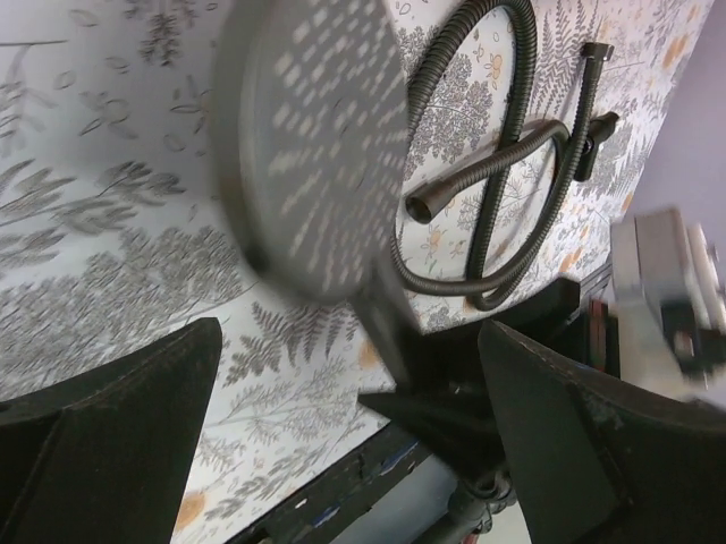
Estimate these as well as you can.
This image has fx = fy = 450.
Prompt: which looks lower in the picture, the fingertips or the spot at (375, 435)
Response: the spot at (375, 435)

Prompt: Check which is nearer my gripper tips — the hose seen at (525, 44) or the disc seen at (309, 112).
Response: disc

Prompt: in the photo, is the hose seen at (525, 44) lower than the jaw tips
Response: no

